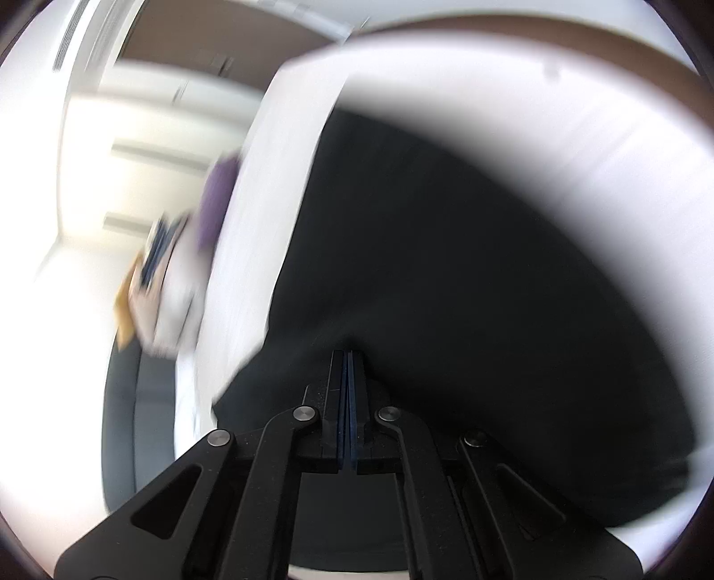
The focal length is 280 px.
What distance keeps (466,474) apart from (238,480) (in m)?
0.065

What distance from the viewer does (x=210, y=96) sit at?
5.700 ft

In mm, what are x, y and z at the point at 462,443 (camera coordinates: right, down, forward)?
(32, 43, 67)

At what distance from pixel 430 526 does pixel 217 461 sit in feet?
0.176

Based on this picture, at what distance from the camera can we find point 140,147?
161.0cm

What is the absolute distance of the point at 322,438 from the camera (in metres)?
0.072

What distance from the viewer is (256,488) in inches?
1.87

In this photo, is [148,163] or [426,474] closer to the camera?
[426,474]

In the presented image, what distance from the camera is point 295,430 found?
7.1cm

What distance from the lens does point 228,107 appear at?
1868 millimetres

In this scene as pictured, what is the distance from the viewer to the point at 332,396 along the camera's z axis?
92 mm

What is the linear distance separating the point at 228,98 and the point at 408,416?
2.746 metres

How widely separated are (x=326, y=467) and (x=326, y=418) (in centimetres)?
1.7

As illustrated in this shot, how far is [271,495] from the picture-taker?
0.151 feet

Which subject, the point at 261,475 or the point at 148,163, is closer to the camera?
the point at 261,475

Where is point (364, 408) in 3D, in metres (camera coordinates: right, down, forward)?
(0.005, 0.037, 0.085)

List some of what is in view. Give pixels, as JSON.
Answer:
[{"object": "jeans", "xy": [446, 246]}]

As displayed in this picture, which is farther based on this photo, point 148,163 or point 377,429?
point 148,163
